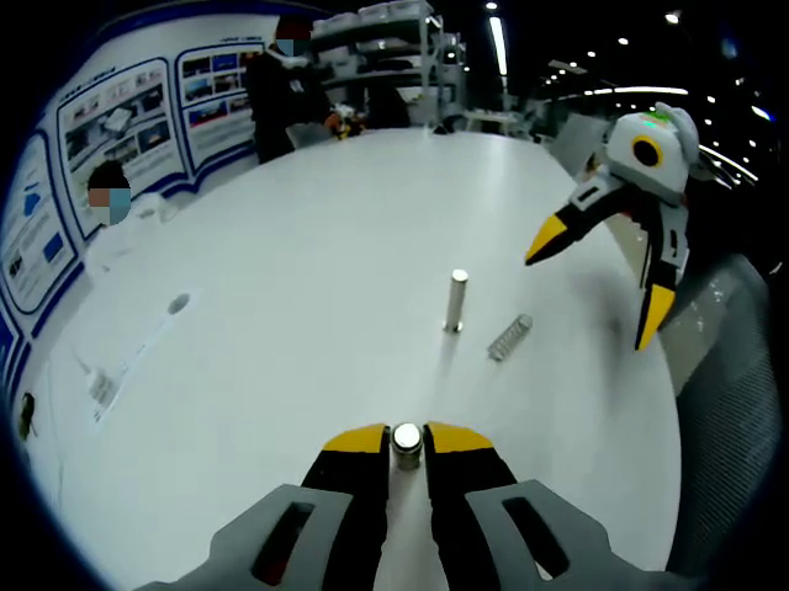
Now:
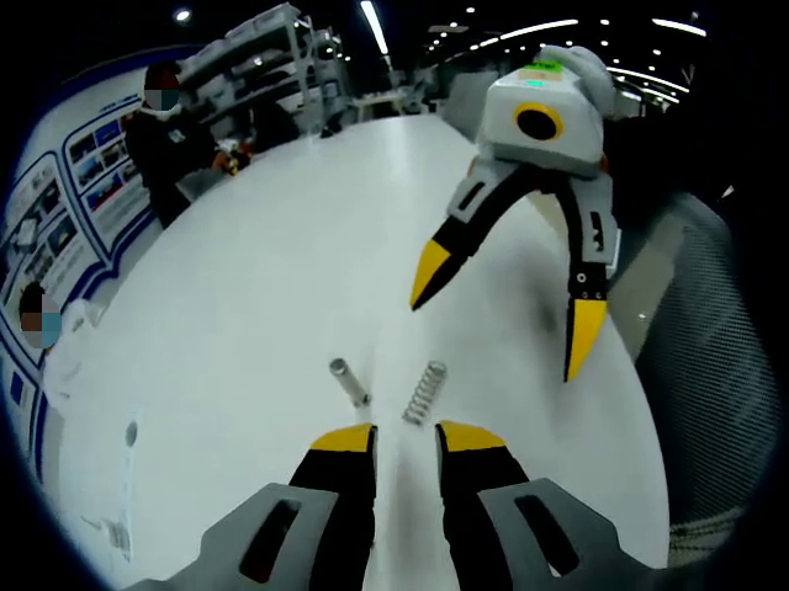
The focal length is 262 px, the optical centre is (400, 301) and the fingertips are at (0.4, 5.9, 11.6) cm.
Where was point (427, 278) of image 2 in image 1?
[545, 241]
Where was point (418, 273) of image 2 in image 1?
[538, 237]
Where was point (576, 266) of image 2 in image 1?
[655, 264]
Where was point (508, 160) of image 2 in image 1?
[619, 177]
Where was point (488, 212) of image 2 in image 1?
[596, 211]
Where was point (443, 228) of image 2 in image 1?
[563, 210]
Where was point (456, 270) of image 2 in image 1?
[568, 244]
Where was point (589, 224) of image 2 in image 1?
[669, 237]
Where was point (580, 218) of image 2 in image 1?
[662, 231]
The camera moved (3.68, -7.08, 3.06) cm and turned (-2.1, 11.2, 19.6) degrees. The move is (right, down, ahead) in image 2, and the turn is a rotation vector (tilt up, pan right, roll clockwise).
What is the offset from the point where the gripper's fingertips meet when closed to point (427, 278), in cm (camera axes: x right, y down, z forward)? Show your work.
Match in image 1: (545, 241)
Lens distortion: too large to triangulate
Estimated depth ≈ 16.6 cm
Right of the camera = (x - centre x) × depth / focal length = (427 - 400) × 16.6 / 262 = 1.7 cm
Down from the camera = (y - centre y) × depth / focal length = (278 - 301) × 16.6 / 262 = -1.5 cm
From the fingertips = (right, down, depth) - fingertips = (1.7, -1.5, 16.6) - (0.4, 5.9, 11.6) = (1.3, -7.4, 5.0) cm
Between the fingers? no
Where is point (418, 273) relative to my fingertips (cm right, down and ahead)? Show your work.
Match in image 1: (538, 237)
Lens distortion: too large to triangulate
Estimated depth ≈ 17.0 cm
Right of the camera = (x - centre x) × depth / focal length = (418 - 400) × 17.0 / 262 = 1.2 cm
Down from the camera = (y - centre y) × depth / focal length = (273 - 301) × 17.0 / 262 = -1.8 cm
From the fingertips = (right, down, depth) - fingertips = (1.2, -1.8, 17.0) - (0.4, 5.9, 11.6) = (0.8, -7.7, 5.4) cm
Between the fingers? no
